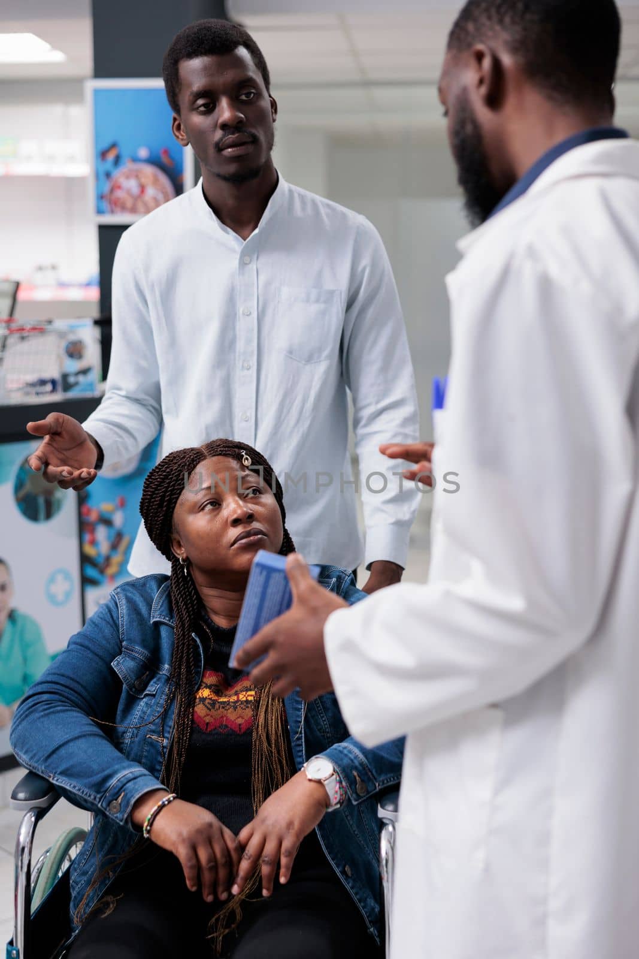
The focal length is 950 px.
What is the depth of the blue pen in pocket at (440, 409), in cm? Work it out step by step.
Edge pixels: (439, 377), (436, 442)
Actual size: about 7.8 cm
Apparent size = sqrt((439 - 436)^2 + (442 - 377)^2) = 65 px
Distance = focal length * actual size / apparent size = 950 * 7.8 / 65 = 114.0 cm
